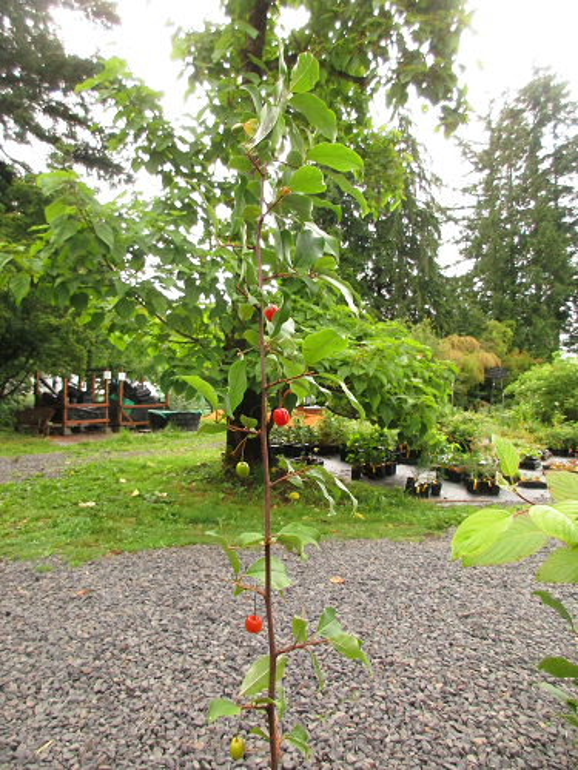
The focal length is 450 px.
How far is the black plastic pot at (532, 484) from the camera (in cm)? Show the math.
Edges: (517, 484), (547, 485)
Physical span ≈ 35.4 cm
Apparent span = √((547 - 517)² + (485 - 484)²) = 30 px
Depth = focal length · physical span / apparent span = 450 · 35.4 / 30 = 531.0 cm
